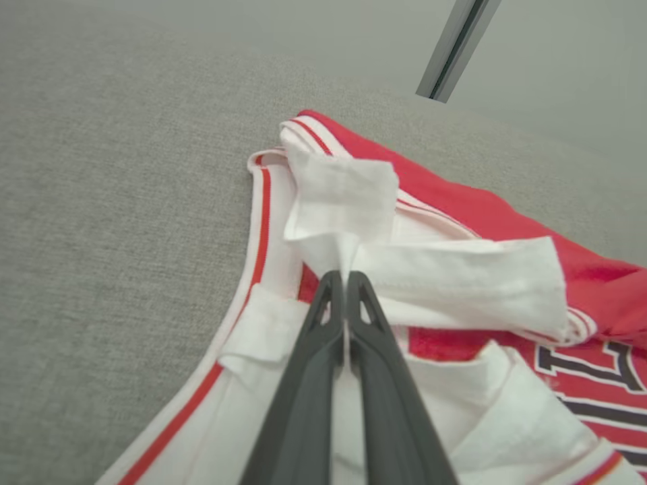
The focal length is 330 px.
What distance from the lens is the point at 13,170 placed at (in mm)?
145

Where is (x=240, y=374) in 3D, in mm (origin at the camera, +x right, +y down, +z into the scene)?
(-27, 43, 106)

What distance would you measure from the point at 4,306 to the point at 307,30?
619 millimetres

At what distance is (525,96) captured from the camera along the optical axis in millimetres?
605

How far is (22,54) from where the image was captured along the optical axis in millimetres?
210

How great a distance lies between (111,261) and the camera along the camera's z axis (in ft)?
0.419

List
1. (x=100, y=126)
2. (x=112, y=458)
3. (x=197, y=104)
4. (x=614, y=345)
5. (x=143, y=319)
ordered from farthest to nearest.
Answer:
(x=197, y=104) → (x=100, y=126) → (x=614, y=345) → (x=143, y=319) → (x=112, y=458)

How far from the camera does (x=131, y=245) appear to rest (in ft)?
0.438

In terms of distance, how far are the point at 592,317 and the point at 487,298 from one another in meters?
0.063

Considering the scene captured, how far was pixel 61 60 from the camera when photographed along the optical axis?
0.699ft

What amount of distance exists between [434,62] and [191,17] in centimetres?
43.2

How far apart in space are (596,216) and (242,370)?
0.899ft

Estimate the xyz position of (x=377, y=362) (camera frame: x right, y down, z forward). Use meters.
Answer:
(0.012, 0.027, 0.071)

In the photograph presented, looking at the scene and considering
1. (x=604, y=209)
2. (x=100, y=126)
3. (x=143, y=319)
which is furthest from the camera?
(x=604, y=209)

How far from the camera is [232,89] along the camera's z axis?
232mm

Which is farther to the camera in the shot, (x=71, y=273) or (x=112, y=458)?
(x=71, y=273)

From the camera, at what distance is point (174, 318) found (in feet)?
0.389

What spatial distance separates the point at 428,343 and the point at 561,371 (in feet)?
0.197

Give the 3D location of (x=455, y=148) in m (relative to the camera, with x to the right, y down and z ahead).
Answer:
(0.103, -0.074, 0.253)

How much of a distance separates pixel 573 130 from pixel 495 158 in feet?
1.819

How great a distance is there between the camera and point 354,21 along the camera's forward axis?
568 millimetres

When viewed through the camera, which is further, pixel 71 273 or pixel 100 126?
pixel 100 126
